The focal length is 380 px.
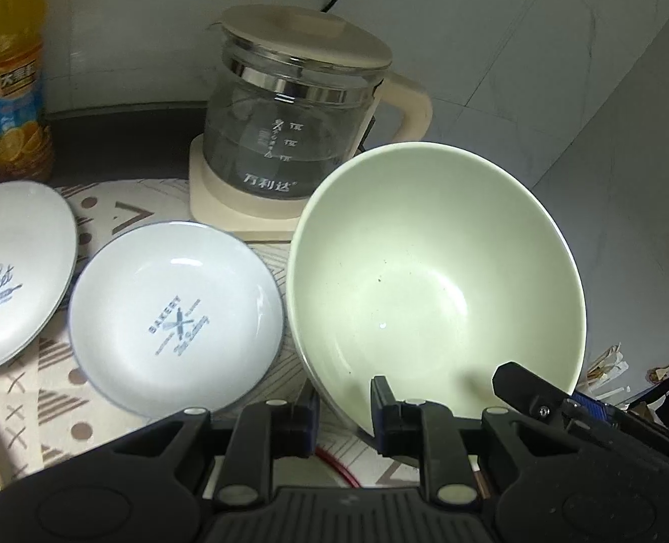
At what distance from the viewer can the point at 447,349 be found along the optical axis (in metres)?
0.198

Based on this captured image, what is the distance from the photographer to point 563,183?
78.4 centimetres

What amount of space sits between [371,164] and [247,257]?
18.6cm

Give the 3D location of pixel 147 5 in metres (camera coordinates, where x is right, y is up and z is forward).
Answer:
(-0.200, 0.287, 0.286)

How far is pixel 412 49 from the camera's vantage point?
449 mm

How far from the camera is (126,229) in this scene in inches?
12.88

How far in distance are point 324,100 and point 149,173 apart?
223 millimetres

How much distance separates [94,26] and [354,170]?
36.8cm

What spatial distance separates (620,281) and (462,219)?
742 mm

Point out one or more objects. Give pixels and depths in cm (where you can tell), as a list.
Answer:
- large pale green bowl (432,283): 20.7 cm
- orange drink bottle (9,77)
- glass kettle (296,127)

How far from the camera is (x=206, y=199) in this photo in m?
0.354

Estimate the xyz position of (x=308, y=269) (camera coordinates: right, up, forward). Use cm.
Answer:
(-1.1, 0.1, 16.0)

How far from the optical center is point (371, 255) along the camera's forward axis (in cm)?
19.6

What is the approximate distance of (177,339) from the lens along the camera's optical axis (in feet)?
0.932

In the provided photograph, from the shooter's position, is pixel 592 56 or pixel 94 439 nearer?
pixel 94 439

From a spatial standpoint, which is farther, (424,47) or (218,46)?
(424,47)

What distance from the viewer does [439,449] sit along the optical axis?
0.074 m

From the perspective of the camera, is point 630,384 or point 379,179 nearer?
point 379,179
